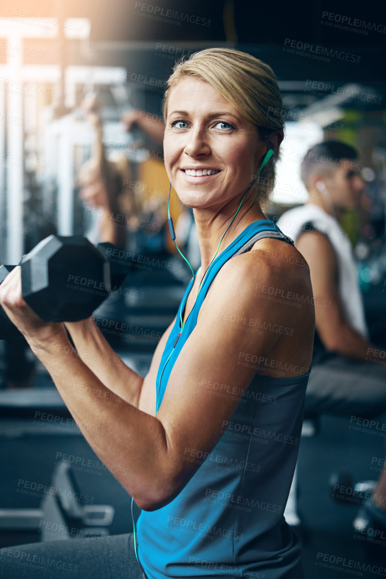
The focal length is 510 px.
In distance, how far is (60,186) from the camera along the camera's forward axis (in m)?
4.87

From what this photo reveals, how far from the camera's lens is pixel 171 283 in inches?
377

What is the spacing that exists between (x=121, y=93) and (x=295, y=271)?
26.4 feet

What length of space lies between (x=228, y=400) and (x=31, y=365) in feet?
8.43

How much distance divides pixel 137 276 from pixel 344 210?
298 inches

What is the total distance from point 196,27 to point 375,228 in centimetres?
712

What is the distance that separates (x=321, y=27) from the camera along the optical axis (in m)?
3.15

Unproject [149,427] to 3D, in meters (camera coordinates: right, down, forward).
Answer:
(-0.06, 0.19, 0.73)

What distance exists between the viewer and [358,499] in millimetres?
2539

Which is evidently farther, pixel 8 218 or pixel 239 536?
pixel 8 218

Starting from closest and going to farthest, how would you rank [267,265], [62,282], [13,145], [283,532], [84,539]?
1. [62,282]
2. [267,265]
3. [283,532]
4. [84,539]
5. [13,145]

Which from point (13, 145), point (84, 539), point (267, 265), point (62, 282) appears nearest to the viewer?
point (62, 282)

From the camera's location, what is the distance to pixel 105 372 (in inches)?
47.2

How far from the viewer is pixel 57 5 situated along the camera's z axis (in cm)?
279

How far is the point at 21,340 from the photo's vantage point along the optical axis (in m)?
2.92

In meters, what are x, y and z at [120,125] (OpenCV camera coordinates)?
(-1.38, -3.10, 9.73)

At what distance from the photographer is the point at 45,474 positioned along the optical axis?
2875 mm

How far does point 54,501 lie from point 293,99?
624 cm

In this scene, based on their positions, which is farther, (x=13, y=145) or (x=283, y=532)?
(x=13, y=145)

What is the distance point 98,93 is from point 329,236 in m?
4.05

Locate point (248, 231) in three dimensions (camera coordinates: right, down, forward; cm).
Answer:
(10, -10, 92)

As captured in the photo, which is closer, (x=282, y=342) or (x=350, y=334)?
(x=282, y=342)

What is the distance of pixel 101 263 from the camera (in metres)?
0.69
